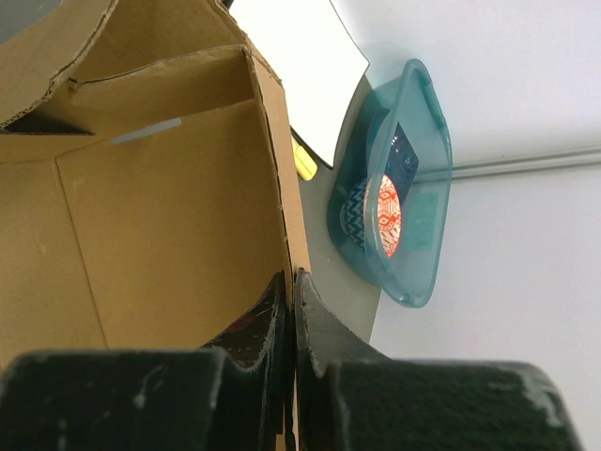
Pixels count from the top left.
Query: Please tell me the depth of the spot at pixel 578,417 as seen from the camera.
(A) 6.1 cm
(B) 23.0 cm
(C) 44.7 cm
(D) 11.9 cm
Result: (C) 44.7 cm
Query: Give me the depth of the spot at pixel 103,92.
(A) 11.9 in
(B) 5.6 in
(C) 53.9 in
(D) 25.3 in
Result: (B) 5.6 in
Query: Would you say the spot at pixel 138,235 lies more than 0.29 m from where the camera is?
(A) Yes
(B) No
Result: (B) No
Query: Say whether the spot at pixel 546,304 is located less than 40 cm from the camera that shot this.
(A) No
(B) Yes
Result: (A) No
